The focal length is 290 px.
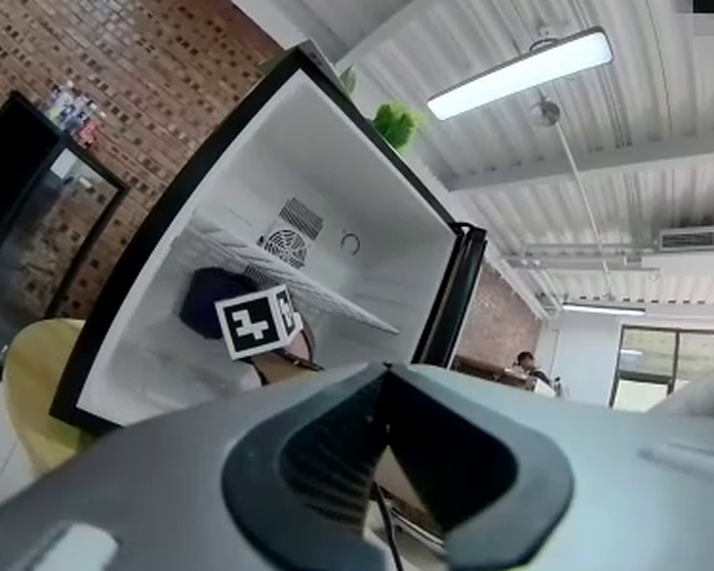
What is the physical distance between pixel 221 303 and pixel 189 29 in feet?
6.886

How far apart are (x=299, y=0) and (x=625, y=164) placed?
9.372 ft

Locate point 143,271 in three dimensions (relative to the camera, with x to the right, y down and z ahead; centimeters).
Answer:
(-18.7, -0.6, 22.7)

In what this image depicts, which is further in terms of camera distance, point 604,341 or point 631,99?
point 604,341

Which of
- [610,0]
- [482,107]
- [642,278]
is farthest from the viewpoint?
[642,278]

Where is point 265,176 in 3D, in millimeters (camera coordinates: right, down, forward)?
(-163, -186, 470)

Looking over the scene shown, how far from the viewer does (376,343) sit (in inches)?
20.06

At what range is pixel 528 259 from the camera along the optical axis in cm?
340.5

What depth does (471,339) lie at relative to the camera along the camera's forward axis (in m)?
3.348

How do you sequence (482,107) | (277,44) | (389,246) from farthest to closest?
(482,107)
(277,44)
(389,246)

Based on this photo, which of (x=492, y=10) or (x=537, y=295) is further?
(x=537, y=295)

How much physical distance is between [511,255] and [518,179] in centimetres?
152.4

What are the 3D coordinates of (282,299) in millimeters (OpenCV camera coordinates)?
(-86, 18, 335)

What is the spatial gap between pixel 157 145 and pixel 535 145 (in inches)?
110.00

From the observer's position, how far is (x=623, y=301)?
3.309 metres

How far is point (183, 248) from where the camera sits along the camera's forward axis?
0.417 meters

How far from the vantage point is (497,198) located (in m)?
2.828

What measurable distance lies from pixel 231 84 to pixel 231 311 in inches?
74.45

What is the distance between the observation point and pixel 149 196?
139.2 cm

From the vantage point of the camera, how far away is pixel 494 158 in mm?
2366

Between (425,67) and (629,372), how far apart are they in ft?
16.159

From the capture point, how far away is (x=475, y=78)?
1315mm

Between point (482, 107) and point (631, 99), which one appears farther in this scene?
point (482, 107)
